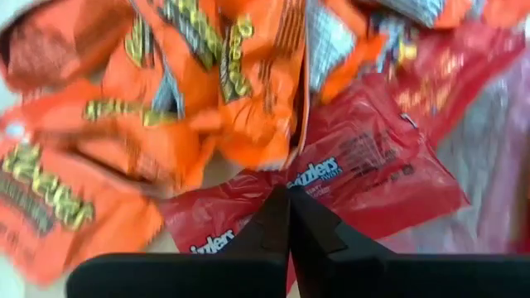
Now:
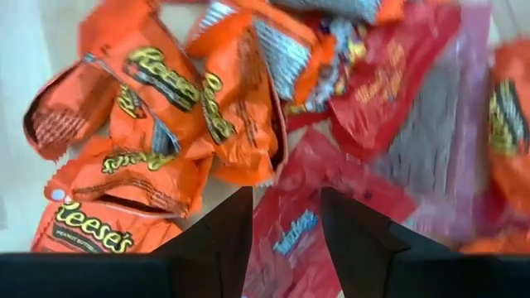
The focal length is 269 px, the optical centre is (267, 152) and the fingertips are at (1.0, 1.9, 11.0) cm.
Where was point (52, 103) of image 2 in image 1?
[43, 23]
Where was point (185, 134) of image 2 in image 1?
[194, 98]
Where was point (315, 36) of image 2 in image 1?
[364, 28]
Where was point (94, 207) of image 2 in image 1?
[57, 161]
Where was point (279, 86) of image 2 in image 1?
[311, 69]
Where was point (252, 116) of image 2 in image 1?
[274, 87]
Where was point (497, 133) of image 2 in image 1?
out of view
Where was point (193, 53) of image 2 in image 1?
[226, 9]
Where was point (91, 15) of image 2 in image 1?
out of view
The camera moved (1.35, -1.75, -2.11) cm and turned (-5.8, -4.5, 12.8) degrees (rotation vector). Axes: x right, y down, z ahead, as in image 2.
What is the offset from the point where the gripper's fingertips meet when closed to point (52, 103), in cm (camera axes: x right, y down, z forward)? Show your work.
In image 1: (43, 23)
Lens distortion: small
Without the rotation = (43, 23) rotated by (5.8, 4.5, -12.8) degrees = (43, 48)
Disparity in y = 48 - 103 = -55 px
Pixels from centre = 48 - 152 = -104 px
Depth = (focal length * move down - pixels from centre * move ahead) / disparity = (269 * (-1.75) - (-104) * (-2.11)) / (-55) = (-470.75 - 219.44) / (-55) = -690.19 / (-55) = 12.5 cm
Right of the camera = (x - centre x) * depth / focal length = (52 - 267) * 12.5 / 269 = -10.0 cm
Down from the camera = (y - centre y) * depth / focal length = (103 - 152) * 12.5 / 269 = -2.3 cm
From the fingertips = (right, down, depth) - fingertips = (-10.0, -2.3, 12.5) - (1.0, 1.9, 11.0) = (-11.0, -4.2, 1.5) cm
Would the fingertips close on that exact spot? no
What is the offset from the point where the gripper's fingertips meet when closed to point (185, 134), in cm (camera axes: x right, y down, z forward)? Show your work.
In image 1: (194, 98)
Lens distortion: small
Without the rotation = (194, 98) rotated by (5.8, 4.5, -12.8) degrees = (202, 86)
Disparity in y = 86 - 134 = -48 px
Pixels from centre = 86 - 152 = -66 px
Depth = (focal length * move down - pixels from centre * move ahead) / disparity = (269 * (-1.75) - (-66) * (-2.11)) / (-48) = (-470.75 - 139.26) / (-48) = -610.01 / (-48) = 12.7 cm
Right of the camera = (x - centre x) * depth / focal length = (185 - 267) * 12.7 / 269 = -3.9 cm
Down from the camera = (y - centre y) * depth / focal length = (134 - 152) * 12.7 / 269 = -0.8 cm
From the fingertips = (right, down, depth) - fingertips = (-3.9, -0.8, 12.7) - (1.0, 1.9, 11.0) = (-4.9, -2.7, 1.7) cm
Would the fingertips close on that exact spot? no
